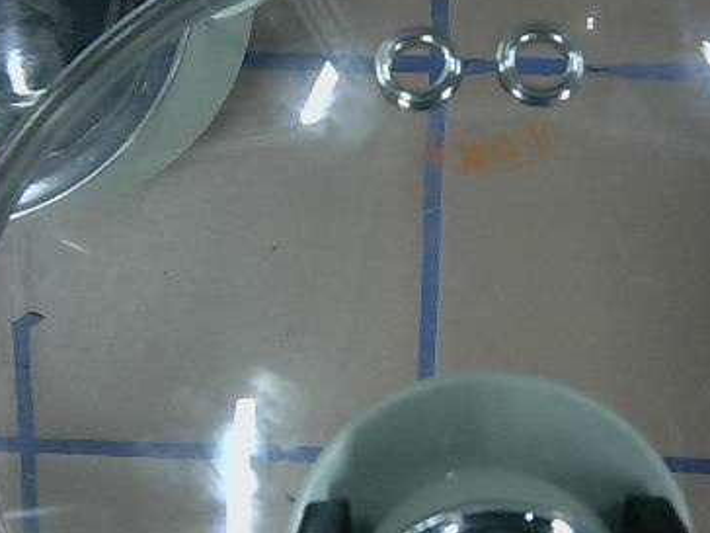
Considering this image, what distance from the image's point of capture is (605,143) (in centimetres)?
50.8

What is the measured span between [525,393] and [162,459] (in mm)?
465

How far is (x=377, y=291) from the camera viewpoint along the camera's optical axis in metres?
0.539

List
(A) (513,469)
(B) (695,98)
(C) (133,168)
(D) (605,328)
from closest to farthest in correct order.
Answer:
(A) (513,469) → (C) (133,168) → (B) (695,98) → (D) (605,328)

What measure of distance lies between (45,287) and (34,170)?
36.7 cm

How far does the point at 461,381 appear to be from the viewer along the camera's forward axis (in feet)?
0.480

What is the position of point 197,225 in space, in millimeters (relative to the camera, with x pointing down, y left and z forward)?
(-24, 92, 539)

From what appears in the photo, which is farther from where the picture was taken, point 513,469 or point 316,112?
point 316,112

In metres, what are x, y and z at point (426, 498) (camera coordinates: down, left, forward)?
(0.032, -0.010, 0.127)

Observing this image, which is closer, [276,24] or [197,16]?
[197,16]

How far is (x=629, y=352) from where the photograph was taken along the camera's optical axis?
533 millimetres

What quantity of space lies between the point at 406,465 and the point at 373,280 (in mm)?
402

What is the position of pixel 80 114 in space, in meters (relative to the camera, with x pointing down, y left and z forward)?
(-0.035, 0.063, 0.212)

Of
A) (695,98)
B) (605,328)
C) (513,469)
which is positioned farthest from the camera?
(605,328)

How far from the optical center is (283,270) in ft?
1.773

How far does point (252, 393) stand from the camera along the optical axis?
559 millimetres

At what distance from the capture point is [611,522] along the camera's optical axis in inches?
5.07

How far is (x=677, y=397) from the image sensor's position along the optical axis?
537 mm

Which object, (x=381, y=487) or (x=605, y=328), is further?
(x=605, y=328)

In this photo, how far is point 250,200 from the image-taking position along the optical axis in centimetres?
53.3

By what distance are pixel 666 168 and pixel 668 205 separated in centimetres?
2.2

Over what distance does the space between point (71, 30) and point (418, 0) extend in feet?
0.611

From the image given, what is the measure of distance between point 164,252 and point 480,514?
17.56 inches
